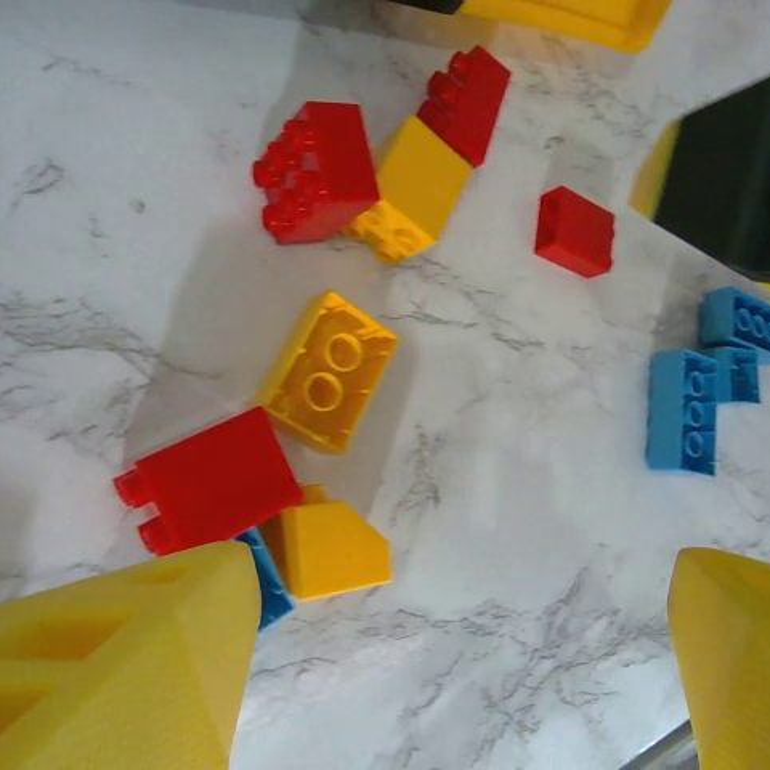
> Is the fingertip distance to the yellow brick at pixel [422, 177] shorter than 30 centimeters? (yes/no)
Yes
